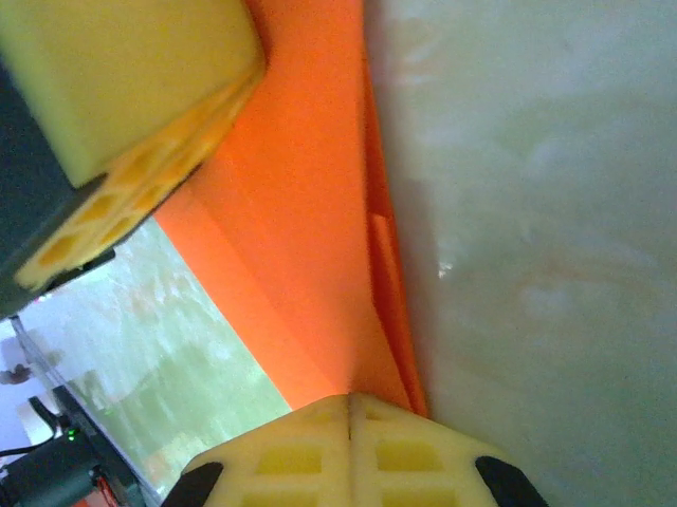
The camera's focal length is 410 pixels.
i need the depth for the spot at pixel (509, 315)
6.3cm.
I want to know how far the spot at pixel (35, 286) is from the camera.
7.3cm.
how about the spot at pixel (433, 397), is it farther than 20cm from the camera
True or false?
False.
Are the camera and the spot at pixel (604, 457) separated by more than 11cm? True or false?
False.
The spot at pixel (48, 263) — depth?
6.9cm.
From the camera, how far is the spot at pixel (198, 364)?
15.6cm.
What's the distance from my viewpoint to the spot at pixel (427, 202)?
6.6cm.
Can you measure the spot at pixel (198, 364) to the spot at pixel (35, 286)?
9.1cm.
